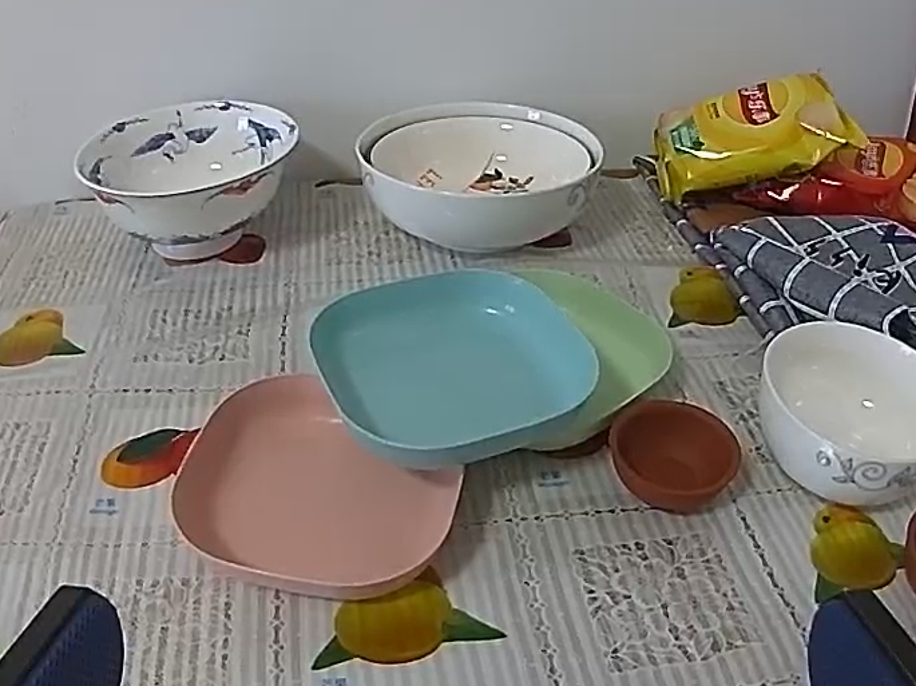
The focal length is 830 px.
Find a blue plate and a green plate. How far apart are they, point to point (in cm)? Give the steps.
Blue plate: at (463, 363), depth ≈ 46.7 cm
Green plate: at (633, 344), depth ≈ 52.6 cm
Difference across the image ≈ 11.0 cm
Depth difference = 52.6 − 46.7 = 5.9 cm
Distance = √(difference across the image² + depth difference²) = √(11.0² + 5.9²) = 12.5 cm
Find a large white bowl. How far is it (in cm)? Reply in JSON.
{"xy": [187, 194], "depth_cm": 54.5}
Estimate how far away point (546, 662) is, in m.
0.358
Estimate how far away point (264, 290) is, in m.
0.587
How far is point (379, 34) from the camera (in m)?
0.684
